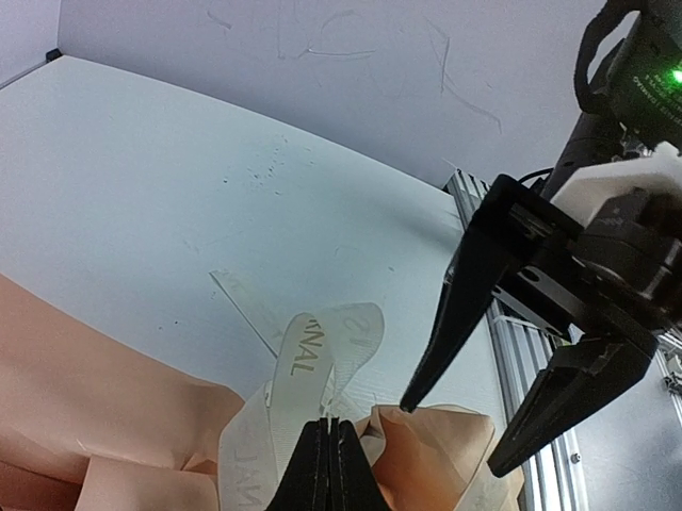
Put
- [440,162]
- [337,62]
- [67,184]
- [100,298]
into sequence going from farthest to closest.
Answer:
[440,162]
[337,62]
[67,184]
[100,298]

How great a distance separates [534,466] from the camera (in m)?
0.26

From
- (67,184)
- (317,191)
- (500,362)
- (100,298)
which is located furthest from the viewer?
(317,191)

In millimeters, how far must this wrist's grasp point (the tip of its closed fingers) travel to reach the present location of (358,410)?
179

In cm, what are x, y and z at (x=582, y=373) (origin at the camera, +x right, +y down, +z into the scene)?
(10.1, 5.0, 11.7)

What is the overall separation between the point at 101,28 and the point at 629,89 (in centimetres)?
67.1

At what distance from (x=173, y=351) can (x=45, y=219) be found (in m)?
0.17

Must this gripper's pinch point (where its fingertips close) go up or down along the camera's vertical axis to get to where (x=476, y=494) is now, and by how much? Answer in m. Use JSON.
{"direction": "down", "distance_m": 0.074}

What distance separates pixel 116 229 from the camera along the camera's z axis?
27.7 cm

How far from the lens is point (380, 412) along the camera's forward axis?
185mm

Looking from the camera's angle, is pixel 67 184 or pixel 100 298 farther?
pixel 67 184

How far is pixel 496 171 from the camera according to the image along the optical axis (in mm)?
583

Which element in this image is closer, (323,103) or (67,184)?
(67,184)

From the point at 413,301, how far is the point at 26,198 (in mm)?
397

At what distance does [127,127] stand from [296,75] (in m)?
0.25

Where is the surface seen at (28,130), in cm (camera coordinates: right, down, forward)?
(-35.1, -13.7, 30.2)

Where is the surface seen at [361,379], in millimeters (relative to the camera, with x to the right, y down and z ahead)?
(24, 105, 278)

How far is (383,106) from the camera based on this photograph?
51.7 centimetres

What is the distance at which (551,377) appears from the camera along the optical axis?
0.481 ft

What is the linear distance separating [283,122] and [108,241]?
354mm

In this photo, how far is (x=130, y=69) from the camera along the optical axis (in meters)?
0.48

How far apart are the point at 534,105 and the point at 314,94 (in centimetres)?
35.3

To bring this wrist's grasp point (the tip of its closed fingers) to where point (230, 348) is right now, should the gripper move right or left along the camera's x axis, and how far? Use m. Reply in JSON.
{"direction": "left", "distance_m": 0.074}

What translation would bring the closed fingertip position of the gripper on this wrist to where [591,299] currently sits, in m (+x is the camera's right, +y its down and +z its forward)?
(0.097, -0.033, 0.018)

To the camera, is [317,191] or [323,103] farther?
[323,103]

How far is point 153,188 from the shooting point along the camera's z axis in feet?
1.07

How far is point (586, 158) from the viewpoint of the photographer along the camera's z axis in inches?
5.41
